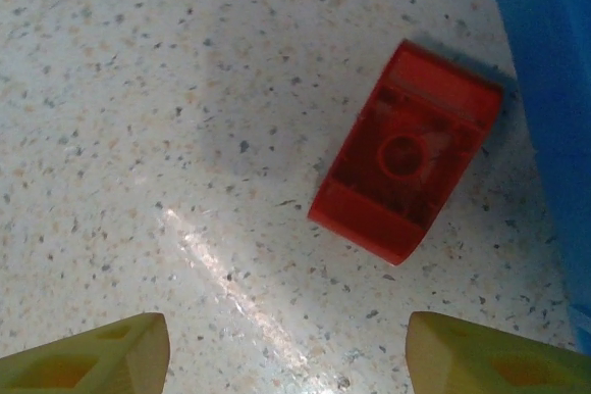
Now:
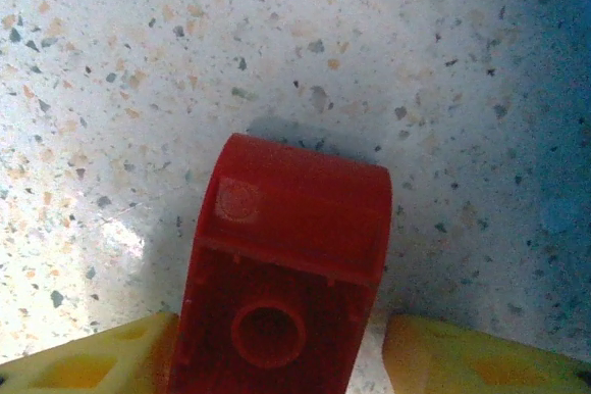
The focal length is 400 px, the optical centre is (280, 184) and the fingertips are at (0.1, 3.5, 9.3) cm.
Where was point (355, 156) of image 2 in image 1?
[478, 70]
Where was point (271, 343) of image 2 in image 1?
[401, 167]
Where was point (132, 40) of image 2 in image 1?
out of view
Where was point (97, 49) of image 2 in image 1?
out of view
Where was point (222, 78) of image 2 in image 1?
[397, 6]
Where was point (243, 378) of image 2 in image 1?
[373, 191]
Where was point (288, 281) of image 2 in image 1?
[426, 124]
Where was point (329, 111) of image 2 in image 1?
[466, 37]
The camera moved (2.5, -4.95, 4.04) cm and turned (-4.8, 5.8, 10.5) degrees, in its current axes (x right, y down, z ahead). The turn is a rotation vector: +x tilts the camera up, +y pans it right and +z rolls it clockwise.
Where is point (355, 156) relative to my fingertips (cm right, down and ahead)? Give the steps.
Same point in image 1: (478, 70)
Lens distortion: small
Without the rotation = (478, 70) rotated by (4.8, -5.8, -10.5) degrees = (409, 8)
Shift in y = 8 - 156 = -148 px
Pixels from centre = 8 - 184 = -176 px
Depth = (focal length * move down - pixels from centre * move ahead) / shift = (400 * (-4.95) - (-176) * 4.04) / (-148) = (-1980 - (-711.04)) / (-148) = -1268.96 / (-148) = 8.6 cm
Right of the camera = (x - centre x) * depth / focal length = (355 - 280) * 8.6 / 400 = 1.6 cm
Down from the camera = (y - centre y) * depth / focal length = (156 - 184) * 8.6 / 400 = -0.6 cm
Offset = (right, down, depth) - fingertips = (1.6, -0.6, 8.6) - (0.1, 3.5, 9.3) = (1.5, -4.1, -0.7) cm
Between the fingers? no
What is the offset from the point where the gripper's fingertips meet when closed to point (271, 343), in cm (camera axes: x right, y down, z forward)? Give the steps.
Same point in image 1: (401, 167)
Lens distortion: small
Without the rotation = (401, 167) rotated by (4.8, -5.8, -10.5) degrees = (351, 116)
Shift in y = 116 - 343 = -227 px
Pixels from centre = 116 - 184 = -68 px
Depth = (focal length * move down - pixels from centre * move ahead) / shift = (400 * (-4.95) - (-68) * 4.04) / (-227) = (-1980 - (-274.72)) / (-227) = -1705.28 / (-227) = 7.5 cm
Right of the camera = (x - centre x) * depth / focal length = (271 - 280) * 7.5 / 400 = -0.2 cm
Down from the camera = (y - centre y) * depth / focal length = (343 - 184) * 7.5 / 400 = 3.0 cm
Offset = (right, down, depth) - fingertips = (-0.2, 3.0, 7.5) - (0.1, 3.5, 9.3) = (-0.3, -0.5, -1.8) cm
Between the fingers? maybe
